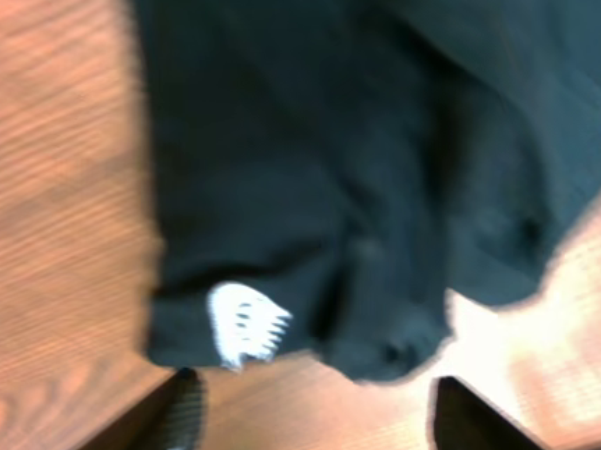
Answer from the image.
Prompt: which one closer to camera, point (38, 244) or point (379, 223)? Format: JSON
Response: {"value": "point (379, 223)"}

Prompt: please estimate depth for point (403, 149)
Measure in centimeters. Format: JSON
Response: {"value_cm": 16.1}

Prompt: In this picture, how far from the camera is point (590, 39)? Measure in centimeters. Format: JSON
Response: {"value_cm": 15.3}

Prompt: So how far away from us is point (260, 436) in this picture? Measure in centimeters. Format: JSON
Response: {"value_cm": 27.5}

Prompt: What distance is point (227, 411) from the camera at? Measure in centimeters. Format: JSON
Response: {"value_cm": 26.3}

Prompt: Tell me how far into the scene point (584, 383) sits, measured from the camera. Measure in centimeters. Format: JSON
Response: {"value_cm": 24.8}

